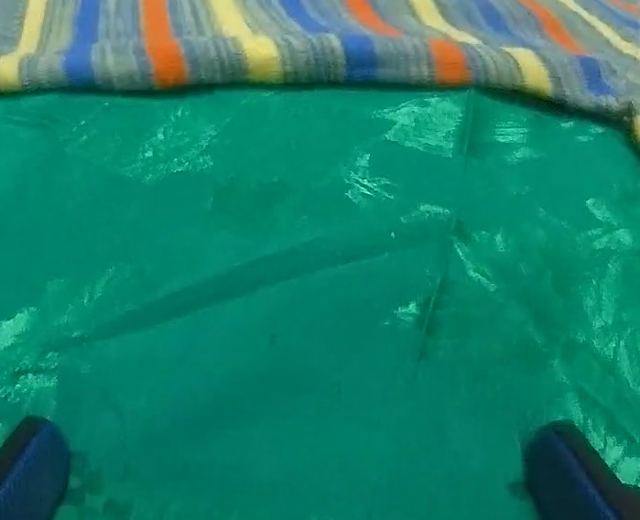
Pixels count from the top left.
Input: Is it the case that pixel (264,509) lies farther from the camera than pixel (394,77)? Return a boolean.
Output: False
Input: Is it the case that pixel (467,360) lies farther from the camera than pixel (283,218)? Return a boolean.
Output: False
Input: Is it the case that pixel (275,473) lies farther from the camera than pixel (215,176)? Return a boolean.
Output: False
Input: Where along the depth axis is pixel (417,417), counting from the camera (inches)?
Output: 4.1
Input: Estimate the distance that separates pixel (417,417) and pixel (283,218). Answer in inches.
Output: 2.2
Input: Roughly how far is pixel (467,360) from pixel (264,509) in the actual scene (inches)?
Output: 2.0
